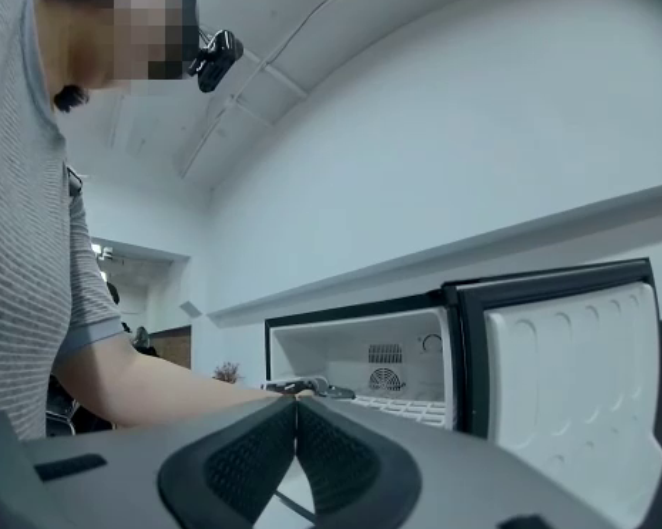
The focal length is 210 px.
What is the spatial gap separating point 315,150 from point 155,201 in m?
1.822

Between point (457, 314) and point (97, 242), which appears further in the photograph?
point (97, 242)

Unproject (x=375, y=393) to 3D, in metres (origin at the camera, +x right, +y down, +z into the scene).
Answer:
(0.122, 0.324, 0.496)

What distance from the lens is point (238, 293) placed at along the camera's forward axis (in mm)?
1603

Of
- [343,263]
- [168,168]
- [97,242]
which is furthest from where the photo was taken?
[168,168]

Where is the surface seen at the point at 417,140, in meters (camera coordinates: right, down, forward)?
(0.423, -0.595, 0.972)

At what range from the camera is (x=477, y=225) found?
756mm

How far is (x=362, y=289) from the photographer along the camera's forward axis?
1100 mm

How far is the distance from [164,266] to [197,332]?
2.837 meters

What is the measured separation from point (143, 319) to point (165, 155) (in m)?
4.909

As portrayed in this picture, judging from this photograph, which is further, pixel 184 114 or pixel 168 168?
pixel 168 168

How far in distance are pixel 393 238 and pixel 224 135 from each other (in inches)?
76.83

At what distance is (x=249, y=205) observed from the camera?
1761 mm

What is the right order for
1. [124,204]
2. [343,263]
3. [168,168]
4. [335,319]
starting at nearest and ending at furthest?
[335,319] → [343,263] → [124,204] → [168,168]

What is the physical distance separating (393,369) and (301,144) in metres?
1.568

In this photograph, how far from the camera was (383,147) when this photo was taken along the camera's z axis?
42.54 inches

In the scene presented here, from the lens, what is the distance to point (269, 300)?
147.5 centimetres

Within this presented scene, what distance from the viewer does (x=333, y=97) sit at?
1401 mm

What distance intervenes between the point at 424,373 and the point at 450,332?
26.2 cm

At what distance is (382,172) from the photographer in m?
1.058

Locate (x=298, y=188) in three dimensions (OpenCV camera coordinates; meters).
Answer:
(-0.208, -0.513, 1.417)

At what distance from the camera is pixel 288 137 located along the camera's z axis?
1635 mm

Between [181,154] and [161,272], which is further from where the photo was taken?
[161,272]
